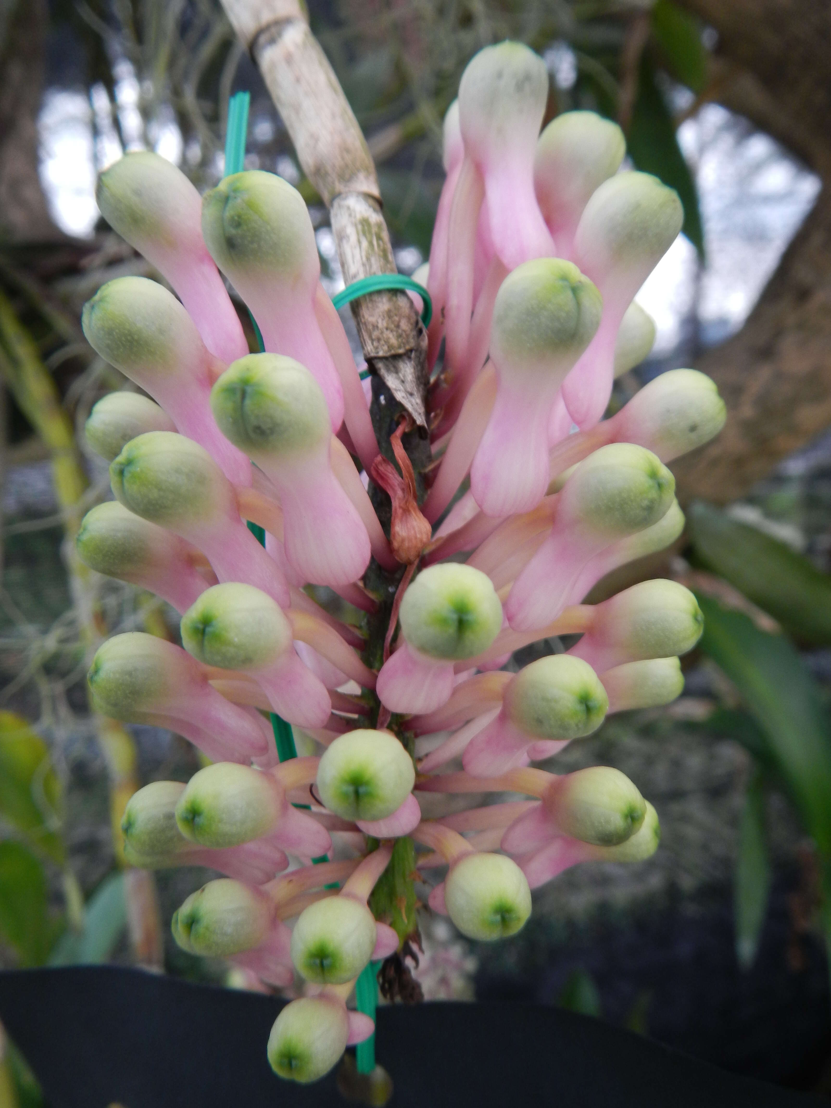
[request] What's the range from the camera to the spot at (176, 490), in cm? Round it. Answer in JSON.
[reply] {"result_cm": 7}
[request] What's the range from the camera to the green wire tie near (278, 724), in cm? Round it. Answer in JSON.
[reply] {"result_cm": 8}
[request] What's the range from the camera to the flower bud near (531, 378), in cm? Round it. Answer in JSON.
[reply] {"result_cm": 7}
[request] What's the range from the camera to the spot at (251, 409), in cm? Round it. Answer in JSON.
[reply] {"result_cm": 6}
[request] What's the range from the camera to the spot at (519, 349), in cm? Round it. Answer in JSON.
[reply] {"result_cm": 7}
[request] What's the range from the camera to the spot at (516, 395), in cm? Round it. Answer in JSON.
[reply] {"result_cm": 7}
